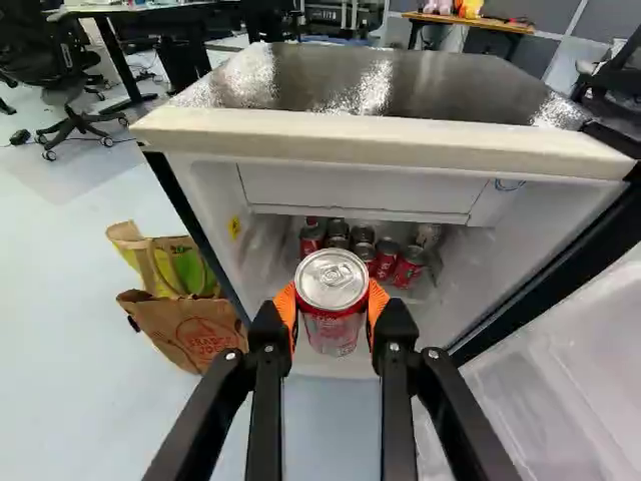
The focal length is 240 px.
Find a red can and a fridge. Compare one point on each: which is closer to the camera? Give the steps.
Red can: at (388, 248), depth ≈ 51.3 cm
Fridge: at (393, 140), depth ≈ 19.6 cm
Depths: 19.6 < 51.3
Closer to the camera: fridge
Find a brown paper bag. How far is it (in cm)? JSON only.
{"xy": [190, 330], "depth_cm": 67.4}
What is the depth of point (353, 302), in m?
0.171
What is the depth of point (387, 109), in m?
0.239
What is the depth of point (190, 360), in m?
0.759
